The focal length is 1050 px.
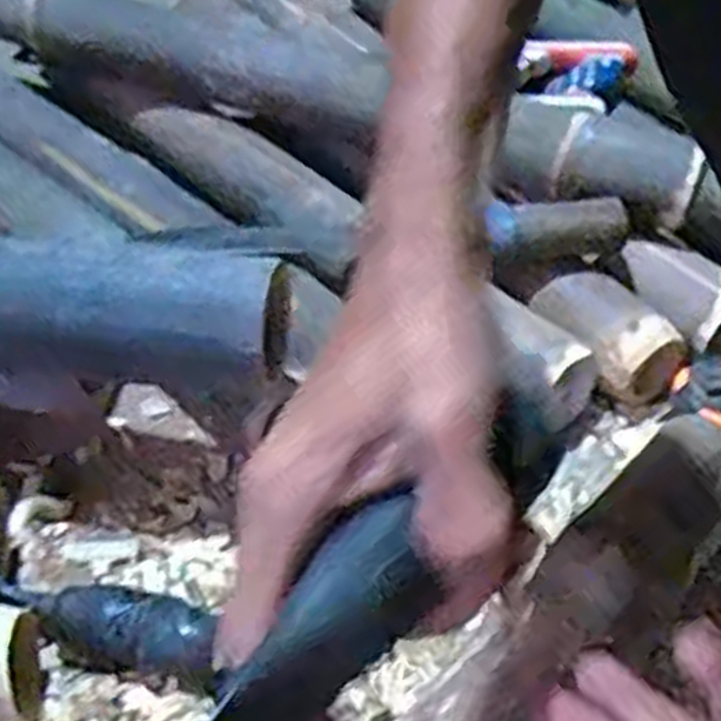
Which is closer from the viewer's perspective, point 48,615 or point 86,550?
point 48,615

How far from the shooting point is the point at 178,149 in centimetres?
79.8

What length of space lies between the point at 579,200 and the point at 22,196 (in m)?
0.38

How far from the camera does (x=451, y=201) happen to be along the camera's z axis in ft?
0.95

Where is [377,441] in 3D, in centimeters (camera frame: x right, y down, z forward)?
(0.4, 2.1, 26.6)

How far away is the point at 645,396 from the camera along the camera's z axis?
2.186 ft

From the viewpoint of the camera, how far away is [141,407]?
64.4 cm

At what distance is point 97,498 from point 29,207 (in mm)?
238

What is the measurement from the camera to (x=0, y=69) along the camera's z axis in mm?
950

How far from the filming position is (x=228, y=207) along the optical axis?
2.449 ft

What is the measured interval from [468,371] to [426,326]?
0.057 feet

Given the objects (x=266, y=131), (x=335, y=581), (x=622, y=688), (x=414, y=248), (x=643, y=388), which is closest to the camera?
(x=335, y=581)

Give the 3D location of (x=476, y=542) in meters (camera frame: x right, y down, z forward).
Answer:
(0.028, 0.044, 0.254)

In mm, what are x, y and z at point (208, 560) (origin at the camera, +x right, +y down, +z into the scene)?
(-82, 107, 563)

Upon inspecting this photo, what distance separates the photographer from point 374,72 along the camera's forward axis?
87.3cm

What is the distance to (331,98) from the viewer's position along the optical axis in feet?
2.78

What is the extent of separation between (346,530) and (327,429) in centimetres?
2.6

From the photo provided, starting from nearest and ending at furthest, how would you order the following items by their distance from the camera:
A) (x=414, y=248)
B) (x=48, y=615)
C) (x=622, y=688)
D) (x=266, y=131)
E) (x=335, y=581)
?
(x=335, y=581) → (x=414, y=248) → (x=622, y=688) → (x=48, y=615) → (x=266, y=131)

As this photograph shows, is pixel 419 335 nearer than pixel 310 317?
Yes

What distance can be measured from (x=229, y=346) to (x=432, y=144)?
23.6 cm

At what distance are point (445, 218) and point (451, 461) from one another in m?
0.07

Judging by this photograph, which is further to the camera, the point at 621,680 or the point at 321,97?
the point at 321,97

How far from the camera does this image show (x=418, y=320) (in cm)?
27.1
